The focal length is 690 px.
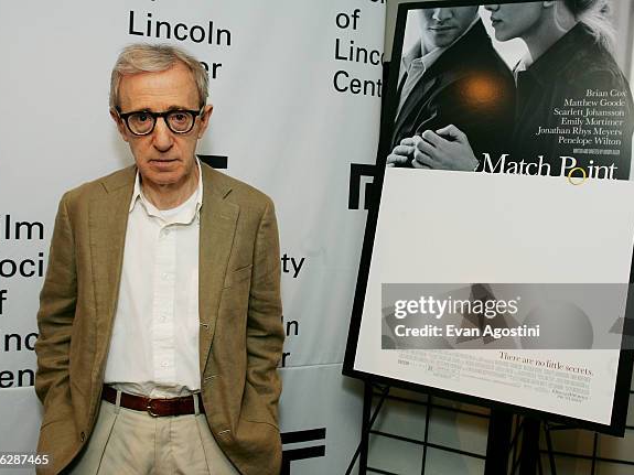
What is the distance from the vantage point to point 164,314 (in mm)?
1743

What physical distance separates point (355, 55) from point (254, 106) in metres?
0.42

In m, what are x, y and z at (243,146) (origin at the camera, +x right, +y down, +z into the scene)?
(-0.24, -0.30, 2.27)

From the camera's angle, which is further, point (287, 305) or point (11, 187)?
point (287, 305)

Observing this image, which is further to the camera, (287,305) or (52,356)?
(287,305)

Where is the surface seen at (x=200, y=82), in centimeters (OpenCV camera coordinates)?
(-30, -40, 176)

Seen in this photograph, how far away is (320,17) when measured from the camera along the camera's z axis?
7.64ft

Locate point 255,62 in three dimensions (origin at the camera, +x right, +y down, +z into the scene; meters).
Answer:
(-0.20, -0.57, 2.25)

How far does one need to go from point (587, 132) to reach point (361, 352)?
3.00ft

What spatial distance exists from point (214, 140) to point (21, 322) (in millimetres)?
802

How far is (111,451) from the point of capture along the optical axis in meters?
1.77

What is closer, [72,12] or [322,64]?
[72,12]

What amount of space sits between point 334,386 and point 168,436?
0.88m

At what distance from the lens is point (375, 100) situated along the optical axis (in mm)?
2454

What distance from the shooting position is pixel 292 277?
2383 millimetres

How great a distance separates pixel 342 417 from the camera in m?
2.54

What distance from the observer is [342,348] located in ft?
8.20

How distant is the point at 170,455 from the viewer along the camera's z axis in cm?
176

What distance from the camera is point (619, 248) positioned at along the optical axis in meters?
1.74

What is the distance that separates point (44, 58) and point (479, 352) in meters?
1.49

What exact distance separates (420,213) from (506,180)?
275mm
